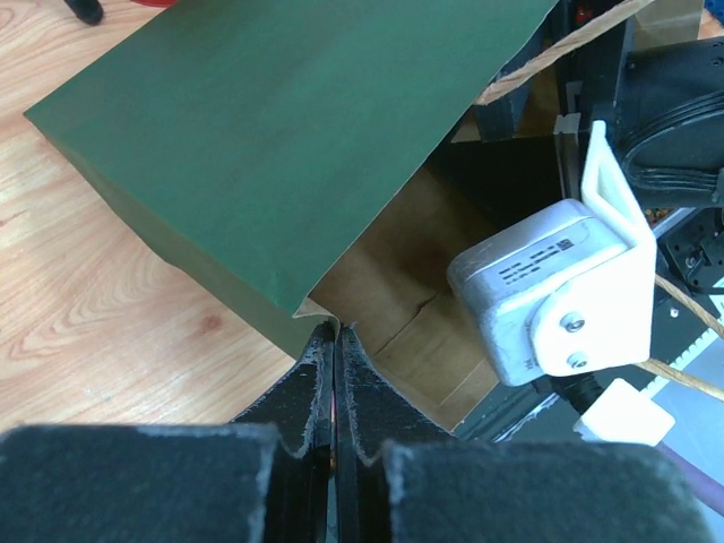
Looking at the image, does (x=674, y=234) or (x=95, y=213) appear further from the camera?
(x=674, y=234)

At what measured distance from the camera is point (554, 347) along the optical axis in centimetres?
13.1

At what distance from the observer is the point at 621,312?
0.130 meters

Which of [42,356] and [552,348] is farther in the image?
[42,356]

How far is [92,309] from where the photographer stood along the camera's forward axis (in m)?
0.338

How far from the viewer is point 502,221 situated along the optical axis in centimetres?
24.1

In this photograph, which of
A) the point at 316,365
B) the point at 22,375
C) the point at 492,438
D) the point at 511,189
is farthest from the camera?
the point at 492,438

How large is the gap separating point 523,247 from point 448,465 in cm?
10.9

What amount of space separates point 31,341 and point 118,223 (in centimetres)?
10.0

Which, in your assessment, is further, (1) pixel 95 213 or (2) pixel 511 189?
(1) pixel 95 213

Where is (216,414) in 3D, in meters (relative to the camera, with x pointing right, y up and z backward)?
(-0.108, -0.106, -0.357)

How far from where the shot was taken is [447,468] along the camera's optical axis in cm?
3.3

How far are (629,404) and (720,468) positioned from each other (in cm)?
47.3

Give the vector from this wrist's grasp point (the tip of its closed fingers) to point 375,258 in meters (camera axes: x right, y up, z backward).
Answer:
(0.015, 0.026, -0.122)

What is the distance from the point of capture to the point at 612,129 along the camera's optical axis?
0.501 ft

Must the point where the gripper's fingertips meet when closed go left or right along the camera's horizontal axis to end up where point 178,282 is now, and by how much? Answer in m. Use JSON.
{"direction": "left", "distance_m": 0.128}

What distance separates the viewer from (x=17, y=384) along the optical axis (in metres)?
0.319

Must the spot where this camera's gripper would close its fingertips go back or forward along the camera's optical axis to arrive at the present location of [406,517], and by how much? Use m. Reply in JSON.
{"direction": "back", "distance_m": 0.115}

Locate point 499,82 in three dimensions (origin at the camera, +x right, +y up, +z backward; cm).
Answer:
(3.9, 5.4, -14.2)

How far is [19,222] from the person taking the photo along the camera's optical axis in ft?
1.079

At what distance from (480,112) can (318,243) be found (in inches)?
2.61

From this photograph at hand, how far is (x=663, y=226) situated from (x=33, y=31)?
57.6 centimetres

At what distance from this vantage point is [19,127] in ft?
1.099

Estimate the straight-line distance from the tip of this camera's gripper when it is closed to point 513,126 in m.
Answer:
0.083

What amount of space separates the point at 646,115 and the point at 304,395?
14.8 cm

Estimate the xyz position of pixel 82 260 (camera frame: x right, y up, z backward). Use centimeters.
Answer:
(-20.0, 0.8, -33.9)

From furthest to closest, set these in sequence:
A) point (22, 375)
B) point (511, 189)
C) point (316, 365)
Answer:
point (22, 375) > point (511, 189) > point (316, 365)
